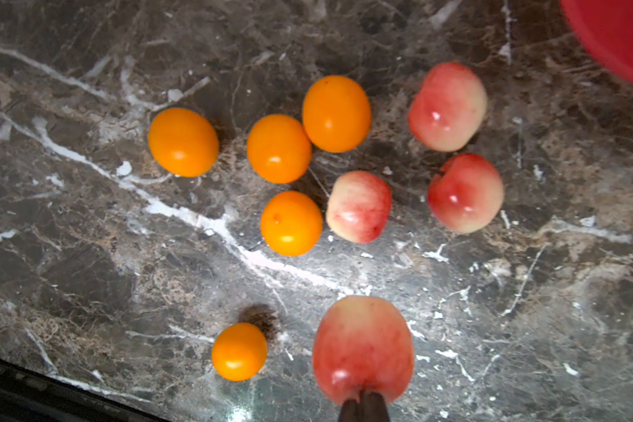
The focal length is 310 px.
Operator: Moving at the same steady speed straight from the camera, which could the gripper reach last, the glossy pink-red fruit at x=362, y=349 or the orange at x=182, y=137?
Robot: The orange
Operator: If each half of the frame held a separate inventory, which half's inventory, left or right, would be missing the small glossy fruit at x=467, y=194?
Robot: Left
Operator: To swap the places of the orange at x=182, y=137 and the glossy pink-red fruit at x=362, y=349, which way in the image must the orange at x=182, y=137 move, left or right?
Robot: Right
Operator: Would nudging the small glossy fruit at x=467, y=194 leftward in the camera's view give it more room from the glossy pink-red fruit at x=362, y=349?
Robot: No
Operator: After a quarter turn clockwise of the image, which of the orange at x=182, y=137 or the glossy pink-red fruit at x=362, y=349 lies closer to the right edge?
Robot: The orange
